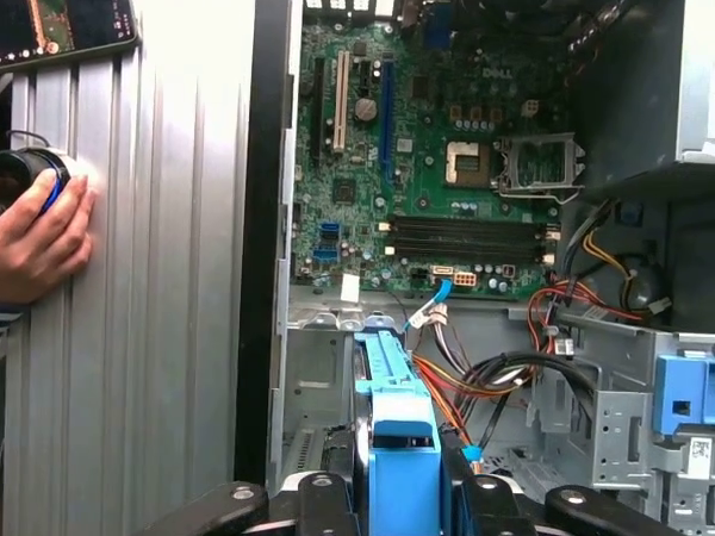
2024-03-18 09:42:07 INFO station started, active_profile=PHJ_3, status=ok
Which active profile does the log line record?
The log line records the active profile as PHJ_3.
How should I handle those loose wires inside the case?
Gently, without tugging on them.
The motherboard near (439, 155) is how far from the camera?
Somewhere near 43 centimeters.
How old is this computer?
Can't tell from a photo.
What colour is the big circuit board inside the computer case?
The circuit board is green.
